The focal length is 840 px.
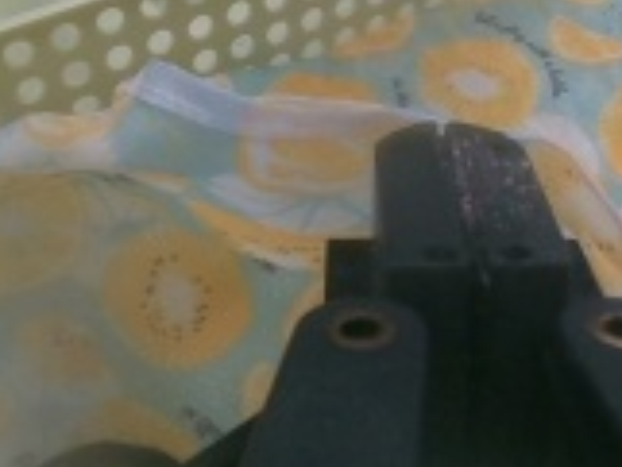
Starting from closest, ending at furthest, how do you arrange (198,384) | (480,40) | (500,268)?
(500,268) < (198,384) < (480,40)

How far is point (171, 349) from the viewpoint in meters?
0.24

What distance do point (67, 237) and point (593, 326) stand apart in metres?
0.19

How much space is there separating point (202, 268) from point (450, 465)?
164 millimetres

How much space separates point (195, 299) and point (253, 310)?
0.02m

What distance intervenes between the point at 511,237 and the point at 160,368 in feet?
0.56

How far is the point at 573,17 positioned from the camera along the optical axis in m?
0.33

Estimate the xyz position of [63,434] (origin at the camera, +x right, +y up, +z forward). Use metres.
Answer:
(-0.065, -0.053, 0.235)

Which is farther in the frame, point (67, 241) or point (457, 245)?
point (67, 241)

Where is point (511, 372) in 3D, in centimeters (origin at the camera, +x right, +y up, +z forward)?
(1.9, -1.3, 8.1)

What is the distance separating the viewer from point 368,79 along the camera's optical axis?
0.32m

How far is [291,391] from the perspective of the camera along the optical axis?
0.07m

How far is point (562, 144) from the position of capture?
305 mm

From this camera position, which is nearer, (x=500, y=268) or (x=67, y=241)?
(x=500, y=268)

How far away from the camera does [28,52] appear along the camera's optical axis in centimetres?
25.7

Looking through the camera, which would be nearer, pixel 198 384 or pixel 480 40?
pixel 198 384

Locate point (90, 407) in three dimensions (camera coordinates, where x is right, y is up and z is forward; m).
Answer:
(-0.059, -0.046, 0.237)

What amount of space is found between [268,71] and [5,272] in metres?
0.12

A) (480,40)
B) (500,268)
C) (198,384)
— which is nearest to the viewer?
(500,268)

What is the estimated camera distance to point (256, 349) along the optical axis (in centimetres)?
23.9

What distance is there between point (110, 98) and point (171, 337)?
0.09m

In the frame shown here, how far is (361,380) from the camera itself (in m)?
0.07

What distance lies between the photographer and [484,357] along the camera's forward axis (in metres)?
0.08
